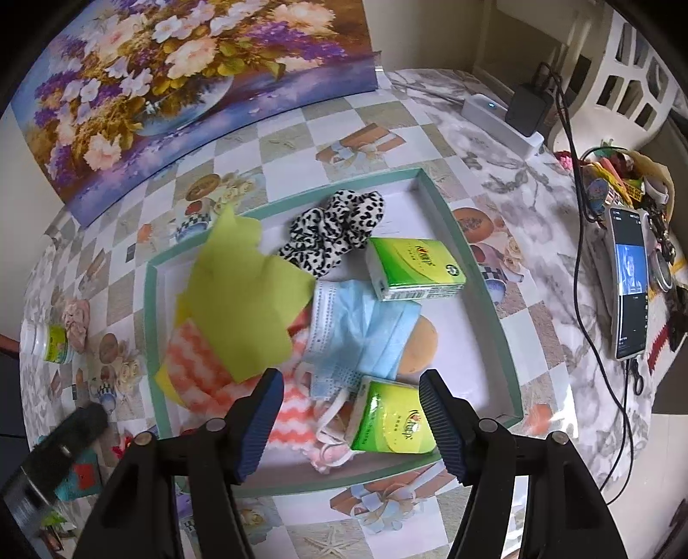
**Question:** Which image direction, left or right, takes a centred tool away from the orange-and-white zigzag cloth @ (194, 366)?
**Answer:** right

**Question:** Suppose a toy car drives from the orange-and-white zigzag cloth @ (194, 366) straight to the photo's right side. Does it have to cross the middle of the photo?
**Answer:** yes

